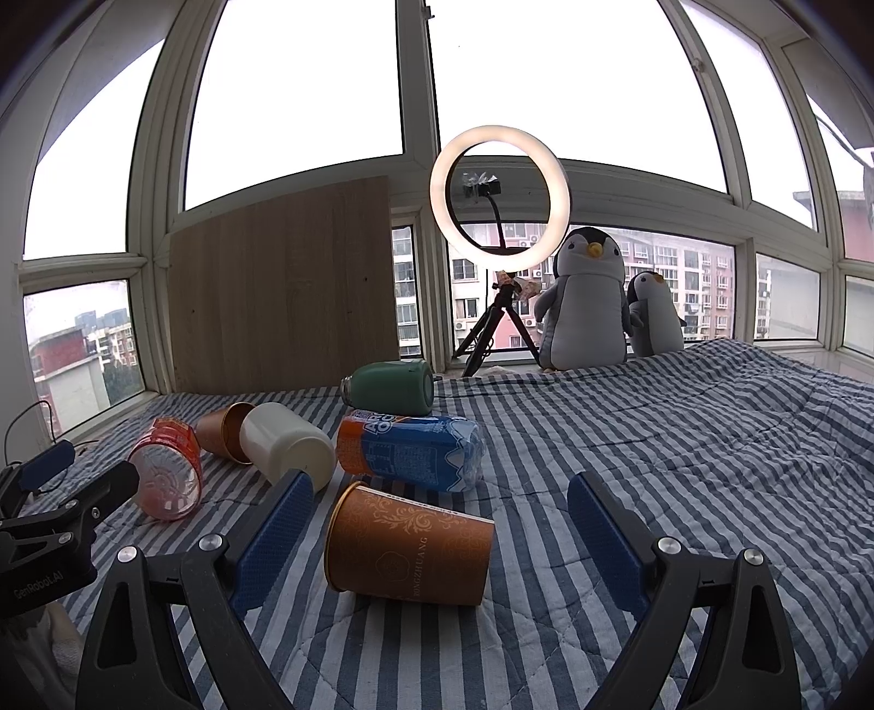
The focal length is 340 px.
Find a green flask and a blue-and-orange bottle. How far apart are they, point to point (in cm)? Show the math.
Green flask: pixel (393, 386), depth ≈ 44.1 cm
Blue-and-orange bottle: pixel (409, 454), depth ≈ 27.0 cm
Offset in the image plane ≈ 6.2 cm
Depth offset = 44.1 − 27.0 = 17.1 cm
Straight-line distance = √(offset in the image plane² + depth offset²) = √(6.2² + 17.1²) = 18.2 cm
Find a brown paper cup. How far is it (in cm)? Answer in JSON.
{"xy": [407, 551], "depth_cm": 15.7}
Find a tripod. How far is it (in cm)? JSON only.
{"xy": [500, 218], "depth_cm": 51.9}
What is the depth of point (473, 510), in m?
0.26
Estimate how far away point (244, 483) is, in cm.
30.6
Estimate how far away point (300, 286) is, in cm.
58.5
